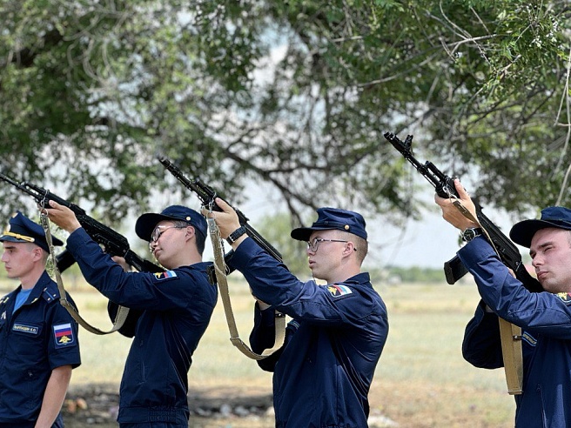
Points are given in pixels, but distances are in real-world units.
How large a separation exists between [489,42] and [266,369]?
2.19m

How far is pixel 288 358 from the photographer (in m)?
4.43

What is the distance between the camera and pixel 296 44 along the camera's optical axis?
421 inches

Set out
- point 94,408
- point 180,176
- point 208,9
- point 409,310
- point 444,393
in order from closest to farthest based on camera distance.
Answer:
1. point 180,176
2. point 208,9
3. point 94,408
4. point 444,393
5. point 409,310

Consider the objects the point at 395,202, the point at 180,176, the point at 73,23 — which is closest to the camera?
the point at 180,176

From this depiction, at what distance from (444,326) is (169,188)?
1209 inches

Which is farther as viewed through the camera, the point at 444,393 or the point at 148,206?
the point at 444,393

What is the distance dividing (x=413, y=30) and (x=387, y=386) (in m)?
13.0

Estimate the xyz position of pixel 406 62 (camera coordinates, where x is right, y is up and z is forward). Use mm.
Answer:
(785, 989, 5999)

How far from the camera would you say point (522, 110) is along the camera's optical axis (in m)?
6.07

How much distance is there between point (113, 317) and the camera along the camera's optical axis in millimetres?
5390

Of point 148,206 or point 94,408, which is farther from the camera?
point 94,408

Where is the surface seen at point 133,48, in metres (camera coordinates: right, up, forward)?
(-1.66, 1.81, 10.08)

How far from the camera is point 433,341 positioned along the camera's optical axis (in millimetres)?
31155

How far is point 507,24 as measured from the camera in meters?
4.87

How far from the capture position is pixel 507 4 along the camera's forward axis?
16.1ft

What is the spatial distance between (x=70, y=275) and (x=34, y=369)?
239ft

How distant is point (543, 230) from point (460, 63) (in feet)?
6.75

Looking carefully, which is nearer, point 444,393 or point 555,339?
point 555,339

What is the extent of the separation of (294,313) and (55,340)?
182cm

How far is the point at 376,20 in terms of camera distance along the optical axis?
5.98 metres

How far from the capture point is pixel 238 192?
11.3m

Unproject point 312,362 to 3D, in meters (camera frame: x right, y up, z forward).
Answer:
(0.13, -0.70, 4.34)
